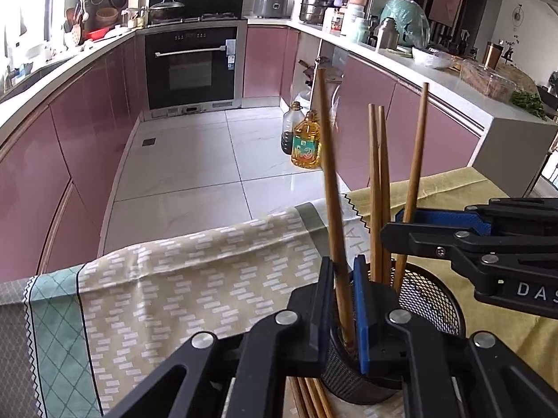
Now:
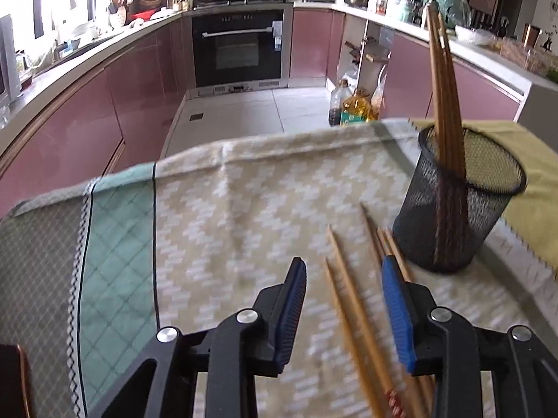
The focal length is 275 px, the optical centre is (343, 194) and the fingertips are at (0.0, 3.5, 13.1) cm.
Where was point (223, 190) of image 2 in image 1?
[142, 314]
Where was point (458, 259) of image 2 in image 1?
[383, 398]
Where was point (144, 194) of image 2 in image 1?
[73, 311]
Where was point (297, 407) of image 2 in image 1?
out of view
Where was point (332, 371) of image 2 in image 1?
out of view
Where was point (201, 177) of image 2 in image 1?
[121, 295]
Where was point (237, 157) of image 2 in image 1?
[151, 271]
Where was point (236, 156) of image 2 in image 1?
[151, 270]
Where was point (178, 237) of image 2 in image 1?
[110, 365]
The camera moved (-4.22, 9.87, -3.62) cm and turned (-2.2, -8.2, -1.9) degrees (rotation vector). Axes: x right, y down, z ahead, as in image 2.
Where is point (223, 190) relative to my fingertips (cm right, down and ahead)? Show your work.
In image 1: (142, 314)
Lens distortion: too large to triangulate
Depth by eye ≈ 24.4 cm
Right of the camera ≈ -11.4 cm
Down from the camera ≈ -0.4 cm
Offset = (right, down, depth) − fingertips = (-11.4, -0.4, 24.4) − (0.0, 3.5, 13.1) = (-11.4, -3.9, 11.3) cm
Between the fingers? no
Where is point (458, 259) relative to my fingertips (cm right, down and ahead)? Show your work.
In image 1: (383, 398)
Lens distortion: too large to triangulate
Depth by eye ≈ 20.4 cm
Right of the camera ≈ 9.4 cm
Down from the camera ≈ 5.2 cm
Offset = (right, down, depth) − fingertips = (9.4, 5.2, 20.4) − (0.0, 3.5, 13.1) = (9.4, 1.7, 7.3) cm
Between the fingers? no
